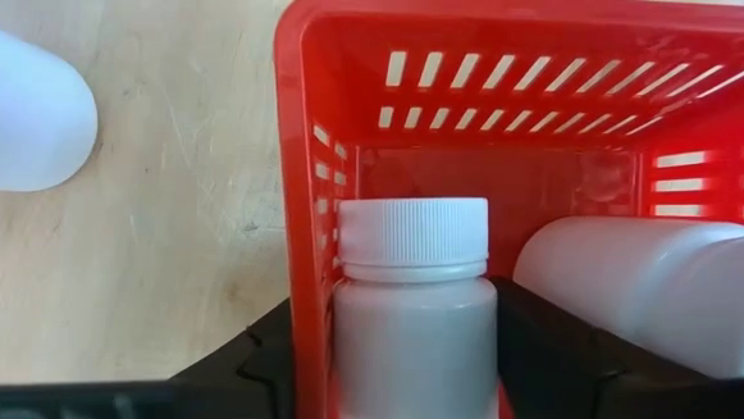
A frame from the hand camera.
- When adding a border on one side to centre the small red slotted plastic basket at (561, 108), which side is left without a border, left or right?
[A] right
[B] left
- [B] left
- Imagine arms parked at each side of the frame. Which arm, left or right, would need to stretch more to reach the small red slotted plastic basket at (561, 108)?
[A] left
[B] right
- [A] left
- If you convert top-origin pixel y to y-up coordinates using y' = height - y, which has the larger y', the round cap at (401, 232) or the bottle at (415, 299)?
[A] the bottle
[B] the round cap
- [B] the round cap
